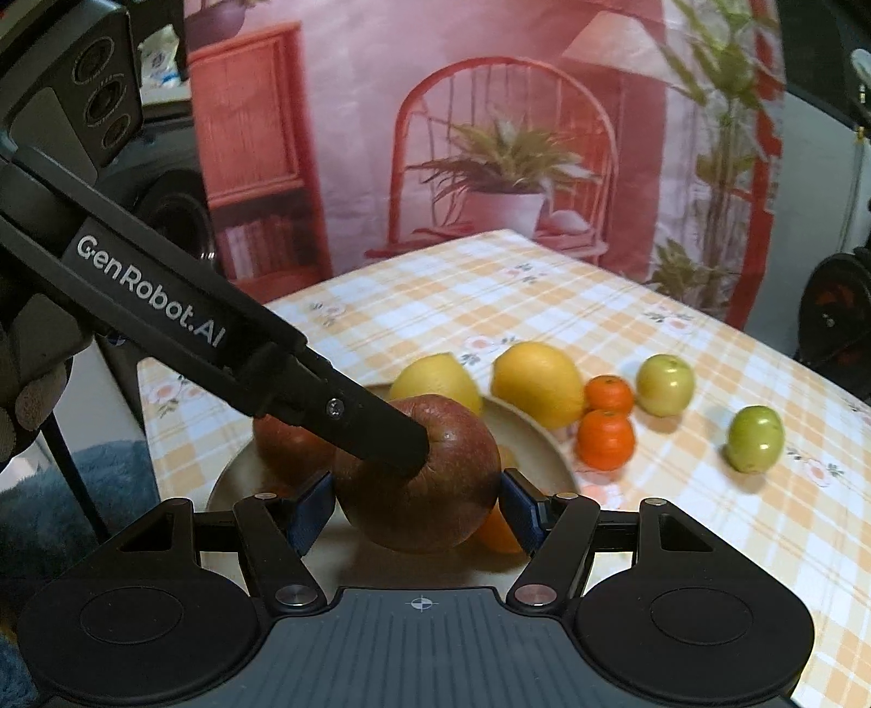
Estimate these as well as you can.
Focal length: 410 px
Prompt: Compared to 1 in, is the lemon @ <537, 377> wider? (Y/N)
Response: Y

Prompt: Which has the lower depth value, the lemon @ <537, 377> or the red apple @ <430, 512>? Reply in plain English.
Response: It looks like the red apple is nearer.

Prompt: Please tell me the depth of the green apple @ <667, 379> as seen from the camera. No need to be exact. Reply in plain English.
Response: Approximately 10 in.

